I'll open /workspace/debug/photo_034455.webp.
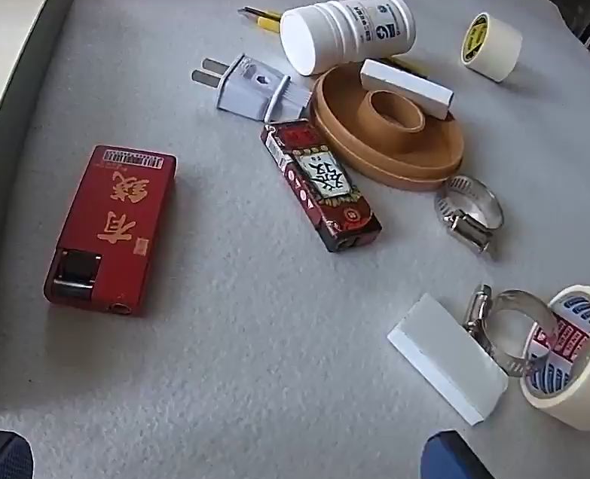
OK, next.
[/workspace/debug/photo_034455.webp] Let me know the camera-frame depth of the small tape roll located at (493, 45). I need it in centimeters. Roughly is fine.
30 cm

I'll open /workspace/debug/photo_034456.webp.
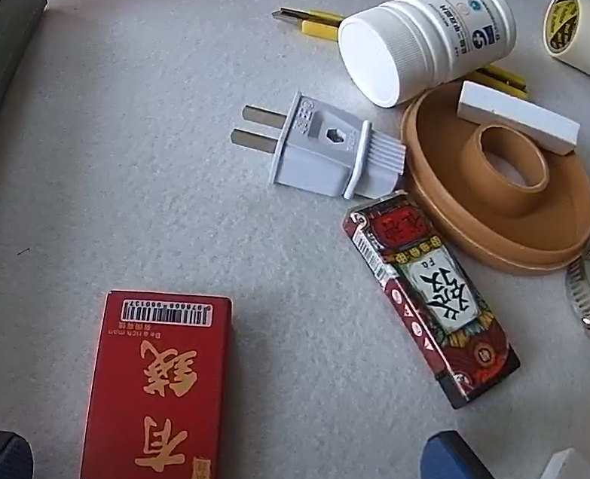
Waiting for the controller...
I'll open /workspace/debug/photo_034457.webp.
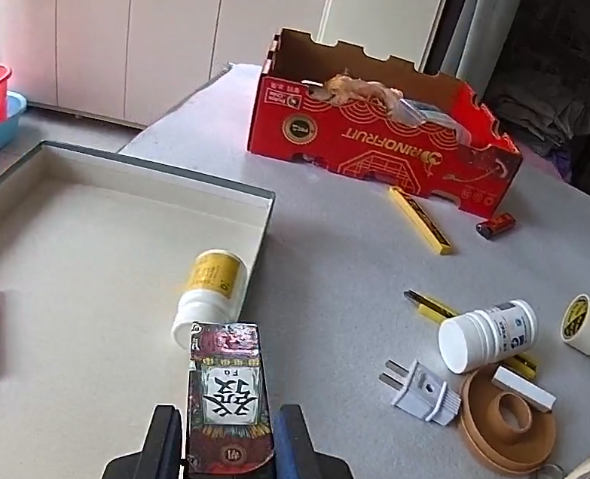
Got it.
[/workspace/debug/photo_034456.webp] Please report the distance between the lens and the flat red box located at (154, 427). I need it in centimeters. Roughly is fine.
10 cm

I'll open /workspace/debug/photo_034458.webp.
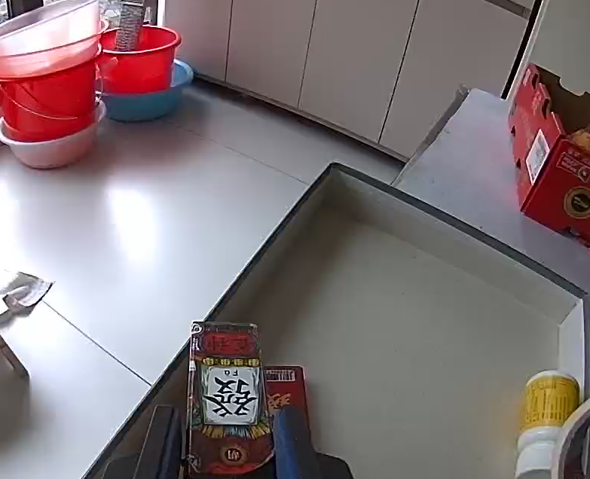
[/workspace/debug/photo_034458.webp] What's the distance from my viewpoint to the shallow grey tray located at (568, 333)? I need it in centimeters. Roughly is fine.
28 cm

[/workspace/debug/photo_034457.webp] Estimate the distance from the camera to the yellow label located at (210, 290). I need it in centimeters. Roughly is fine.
26 cm

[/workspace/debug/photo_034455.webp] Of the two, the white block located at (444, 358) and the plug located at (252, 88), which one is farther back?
the plug

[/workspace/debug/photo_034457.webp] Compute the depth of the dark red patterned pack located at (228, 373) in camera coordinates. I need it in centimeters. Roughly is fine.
13 cm

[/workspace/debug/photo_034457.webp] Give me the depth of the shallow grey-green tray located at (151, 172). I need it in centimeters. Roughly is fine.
36 cm

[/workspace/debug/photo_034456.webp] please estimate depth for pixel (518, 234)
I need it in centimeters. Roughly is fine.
15 cm

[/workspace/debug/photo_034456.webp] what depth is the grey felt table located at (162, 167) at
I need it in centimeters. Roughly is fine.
15 cm

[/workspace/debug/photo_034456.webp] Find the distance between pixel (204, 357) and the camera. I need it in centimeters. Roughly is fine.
11 cm

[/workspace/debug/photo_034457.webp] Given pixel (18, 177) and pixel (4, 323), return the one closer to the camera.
pixel (4, 323)

